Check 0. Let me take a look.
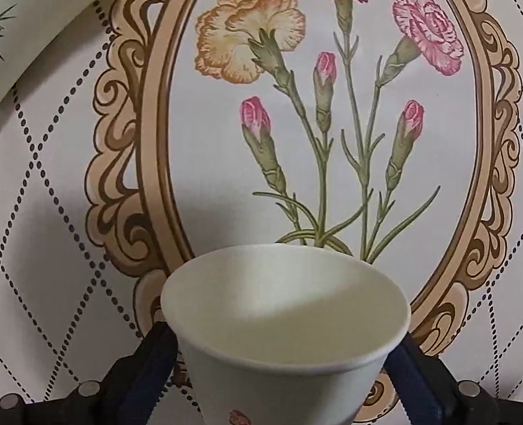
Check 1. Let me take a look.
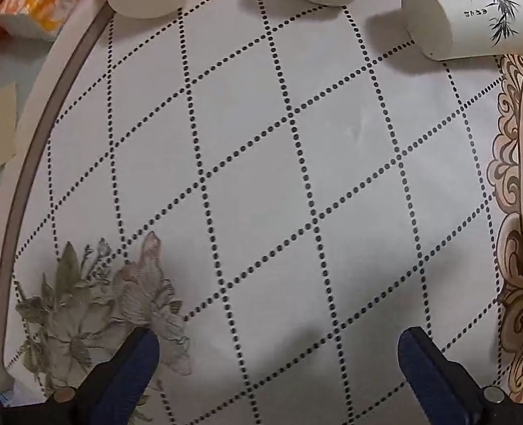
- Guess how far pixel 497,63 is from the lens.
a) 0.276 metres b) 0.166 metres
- a)
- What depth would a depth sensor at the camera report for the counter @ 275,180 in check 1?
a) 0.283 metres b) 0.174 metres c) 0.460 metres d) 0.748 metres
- a)
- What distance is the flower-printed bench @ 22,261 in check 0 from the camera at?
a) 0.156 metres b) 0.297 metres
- a)
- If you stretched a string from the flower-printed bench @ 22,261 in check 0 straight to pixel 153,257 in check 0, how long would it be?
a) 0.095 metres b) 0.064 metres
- a)
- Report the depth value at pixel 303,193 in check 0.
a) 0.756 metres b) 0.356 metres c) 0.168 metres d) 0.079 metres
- c)
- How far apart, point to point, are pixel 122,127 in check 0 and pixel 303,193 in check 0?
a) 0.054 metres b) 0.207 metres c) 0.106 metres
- c)
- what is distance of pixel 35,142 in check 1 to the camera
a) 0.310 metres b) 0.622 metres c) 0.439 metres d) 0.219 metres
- a)
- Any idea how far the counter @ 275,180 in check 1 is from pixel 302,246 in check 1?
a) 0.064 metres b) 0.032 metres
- a)
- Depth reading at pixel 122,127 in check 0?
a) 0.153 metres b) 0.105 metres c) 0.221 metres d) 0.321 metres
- a)
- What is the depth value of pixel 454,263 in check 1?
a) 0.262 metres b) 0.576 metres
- a)
